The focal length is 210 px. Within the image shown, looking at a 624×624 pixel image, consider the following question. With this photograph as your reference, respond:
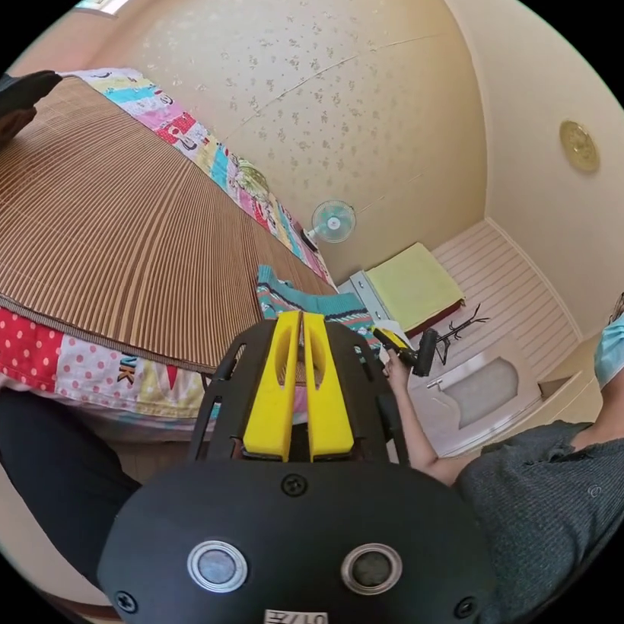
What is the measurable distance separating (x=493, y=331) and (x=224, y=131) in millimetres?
3593

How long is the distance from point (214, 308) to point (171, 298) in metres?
0.118

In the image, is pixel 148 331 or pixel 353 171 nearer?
pixel 148 331

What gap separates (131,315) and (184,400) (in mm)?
174

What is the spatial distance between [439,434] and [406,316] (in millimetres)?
1631

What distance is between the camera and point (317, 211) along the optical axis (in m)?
1.866

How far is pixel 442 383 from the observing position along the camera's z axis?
2418 millimetres

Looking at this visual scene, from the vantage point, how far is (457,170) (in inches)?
74.38

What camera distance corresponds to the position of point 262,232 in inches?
42.70

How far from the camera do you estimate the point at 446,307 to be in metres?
2.320

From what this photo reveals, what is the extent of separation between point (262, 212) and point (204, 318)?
108.3 centimetres

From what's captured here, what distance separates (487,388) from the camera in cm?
210.8

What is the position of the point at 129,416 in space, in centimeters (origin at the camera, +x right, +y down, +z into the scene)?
(-29.8, 17.0, 24.9)

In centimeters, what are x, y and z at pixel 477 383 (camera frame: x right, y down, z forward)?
(213.0, 89.7, 219.3)

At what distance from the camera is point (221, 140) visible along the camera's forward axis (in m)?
1.289

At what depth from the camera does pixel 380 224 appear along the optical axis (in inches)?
94.46

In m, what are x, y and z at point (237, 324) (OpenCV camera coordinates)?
(-0.193, 0.032, 0.540)

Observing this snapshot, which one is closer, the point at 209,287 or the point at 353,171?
the point at 209,287

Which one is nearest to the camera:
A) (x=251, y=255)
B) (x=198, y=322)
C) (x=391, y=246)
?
(x=198, y=322)

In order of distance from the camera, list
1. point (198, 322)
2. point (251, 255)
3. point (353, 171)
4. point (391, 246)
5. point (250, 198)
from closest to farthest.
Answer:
point (198, 322) < point (251, 255) < point (250, 198) < point (353, 171) < point (391, 246)

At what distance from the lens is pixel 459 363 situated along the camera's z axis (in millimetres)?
2366

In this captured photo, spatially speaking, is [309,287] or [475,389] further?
[475,389]

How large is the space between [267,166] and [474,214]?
2.967 meters
